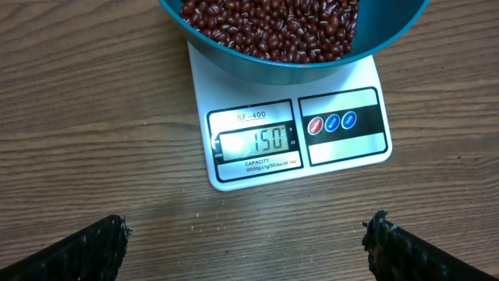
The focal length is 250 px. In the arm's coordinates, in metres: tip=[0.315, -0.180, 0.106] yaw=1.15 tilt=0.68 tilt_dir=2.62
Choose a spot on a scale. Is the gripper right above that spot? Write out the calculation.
Scale: at (343, 152)
Spot straight below the gripper: (237, 213)
Gap right in the image ~ 0.084 m
Gap up in the image ~ 0.048 m
Image right, in the arm's axes = (cos(yaw), sin(yaw)) = (cos(1.15), sin(1.15)) = (0.408, 0.913)
Image up, in the arm's axes = (-sin(yaw), cos(yaw)) = (-0.913, 0.408)
Move = gap right * image right + gap up * image up = 0.084 * (0.408, 0.913) + 0.048 * (-0.913, 0.408) = (-0.010, 0.096) m
New position = tip + move = (0.315, -0.180) + (-0.010, 0.096) = (0.305, -0.084) m
Distance to move = sqrt((-0.010)**2 + 0.096**2) = 0.097 m
Lined up (within 0.02 m)? 0.097 >= 0.02, so no
